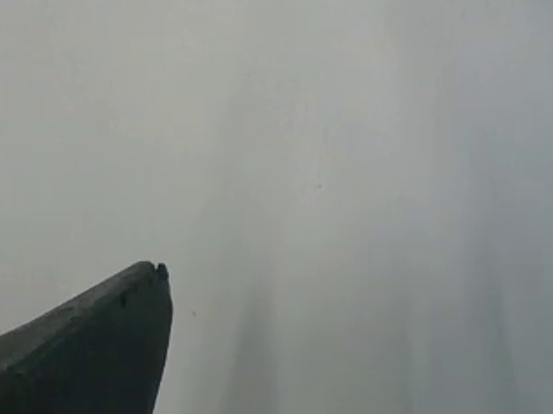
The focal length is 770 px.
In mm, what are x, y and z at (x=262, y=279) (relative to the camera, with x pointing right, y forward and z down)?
(-3, 214, 20)

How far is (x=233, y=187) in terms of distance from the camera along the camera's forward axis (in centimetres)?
22.8

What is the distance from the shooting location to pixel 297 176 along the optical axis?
0.226 metres

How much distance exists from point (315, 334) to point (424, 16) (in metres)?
0.112

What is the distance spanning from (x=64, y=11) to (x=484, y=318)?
170 millimetres

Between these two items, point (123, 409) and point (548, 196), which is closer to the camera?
point (123, 409)

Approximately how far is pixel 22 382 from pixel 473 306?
134mm

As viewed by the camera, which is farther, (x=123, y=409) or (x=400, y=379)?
(x=400, y=379)

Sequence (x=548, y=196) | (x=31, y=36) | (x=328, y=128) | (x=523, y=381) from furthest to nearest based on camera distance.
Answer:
(x=31, y=36)
(x=328, y=128)
(x=548, y=196)
(x=523, y=381)

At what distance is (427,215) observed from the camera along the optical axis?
0.215m

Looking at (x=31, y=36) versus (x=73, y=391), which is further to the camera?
(x=31, y=36)

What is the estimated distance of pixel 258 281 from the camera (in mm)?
213

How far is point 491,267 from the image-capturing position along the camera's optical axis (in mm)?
206

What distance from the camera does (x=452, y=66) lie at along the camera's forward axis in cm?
23.7

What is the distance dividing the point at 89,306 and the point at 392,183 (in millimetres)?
119

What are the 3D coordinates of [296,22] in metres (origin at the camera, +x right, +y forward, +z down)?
(0.007, 0.252, -0.061)

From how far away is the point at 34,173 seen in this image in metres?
0.239

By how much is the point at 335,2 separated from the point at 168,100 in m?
0.064

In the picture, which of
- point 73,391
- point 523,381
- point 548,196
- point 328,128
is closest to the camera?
point 73,391

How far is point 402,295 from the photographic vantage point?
206 mm

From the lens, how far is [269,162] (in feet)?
0.755

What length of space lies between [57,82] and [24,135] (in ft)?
0.068

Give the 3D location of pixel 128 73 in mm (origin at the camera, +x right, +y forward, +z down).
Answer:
(-45, 251, -42)
